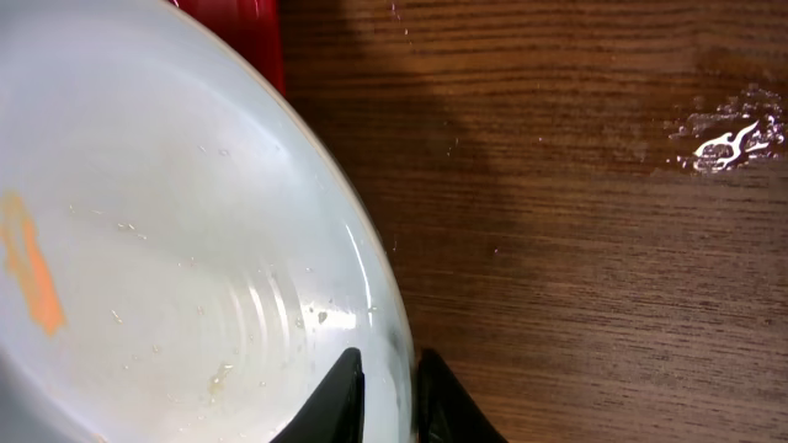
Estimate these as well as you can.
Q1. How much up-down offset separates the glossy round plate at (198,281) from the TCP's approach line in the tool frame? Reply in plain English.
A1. The glossy round plate at (198,281) is 0.7 cm up.

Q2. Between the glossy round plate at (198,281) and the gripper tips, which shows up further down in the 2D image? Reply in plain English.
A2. In the 2D image, the gripper tips appear further down.

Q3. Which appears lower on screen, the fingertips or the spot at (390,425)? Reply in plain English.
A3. In the image, the spot at (390,425) appears lower than the fingertips.

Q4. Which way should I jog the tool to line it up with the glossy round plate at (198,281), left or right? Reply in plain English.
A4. Left, no doubt.

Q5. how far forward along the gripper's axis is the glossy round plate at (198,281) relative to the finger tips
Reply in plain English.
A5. 2.5 cm ahead.

